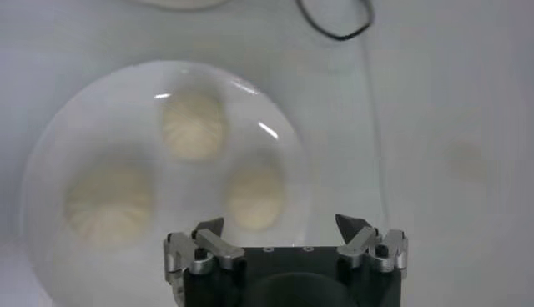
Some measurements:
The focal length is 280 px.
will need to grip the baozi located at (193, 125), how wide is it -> 7.6 cm.
